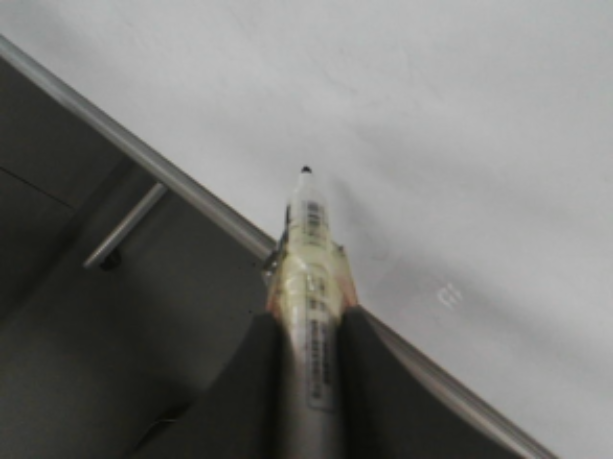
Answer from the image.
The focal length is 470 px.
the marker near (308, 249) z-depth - 5.1 inches
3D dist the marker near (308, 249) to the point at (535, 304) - 4.7 inches
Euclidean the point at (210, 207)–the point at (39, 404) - 44.6 inches
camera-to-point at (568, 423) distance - 8.4 inches
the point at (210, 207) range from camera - 11.9 inches
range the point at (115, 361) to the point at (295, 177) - 42.6 inches
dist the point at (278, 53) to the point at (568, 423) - 8.5 inches
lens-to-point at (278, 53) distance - 8.6 inches
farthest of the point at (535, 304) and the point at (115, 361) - The point at (115, 361)
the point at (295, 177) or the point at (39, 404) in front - The point at (295, 177)
